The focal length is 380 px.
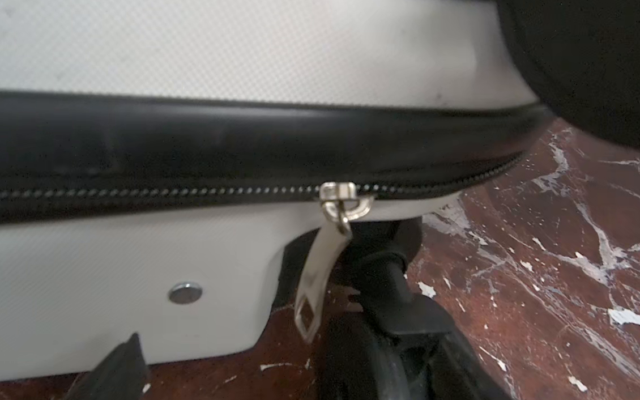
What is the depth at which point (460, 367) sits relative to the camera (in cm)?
8.9

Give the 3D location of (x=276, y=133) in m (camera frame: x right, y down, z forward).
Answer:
(-0.009, -0.013, 0.075)

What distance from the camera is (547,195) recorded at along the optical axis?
1.088 ft

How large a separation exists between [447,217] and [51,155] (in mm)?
256

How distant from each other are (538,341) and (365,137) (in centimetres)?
20.3

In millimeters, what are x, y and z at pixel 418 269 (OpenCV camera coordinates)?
(57, 37, 241)

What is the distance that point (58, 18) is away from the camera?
0.177 feet

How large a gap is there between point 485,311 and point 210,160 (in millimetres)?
208

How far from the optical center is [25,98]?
5.9 cm

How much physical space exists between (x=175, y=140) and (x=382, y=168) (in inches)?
1.81

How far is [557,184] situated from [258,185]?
341 millimetres

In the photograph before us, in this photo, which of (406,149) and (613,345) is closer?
(406,149)

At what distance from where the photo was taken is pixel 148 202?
0.077 m

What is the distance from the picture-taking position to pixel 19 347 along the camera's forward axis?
118 mm

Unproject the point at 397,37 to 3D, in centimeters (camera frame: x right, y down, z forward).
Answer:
(1.5, -3.0, 7.3)

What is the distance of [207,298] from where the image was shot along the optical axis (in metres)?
0.125

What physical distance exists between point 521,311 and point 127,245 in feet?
0.744

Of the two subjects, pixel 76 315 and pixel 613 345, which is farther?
pixel 613 345

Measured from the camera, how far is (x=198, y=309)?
0.129 metres

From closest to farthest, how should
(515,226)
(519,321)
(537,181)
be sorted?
1. (519,321)
2. (515,226)
3. (537,181)

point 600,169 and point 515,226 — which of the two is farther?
point 600,169

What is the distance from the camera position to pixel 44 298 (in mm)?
103

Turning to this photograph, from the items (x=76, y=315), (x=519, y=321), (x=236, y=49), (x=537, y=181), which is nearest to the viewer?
(x=236, y=49)
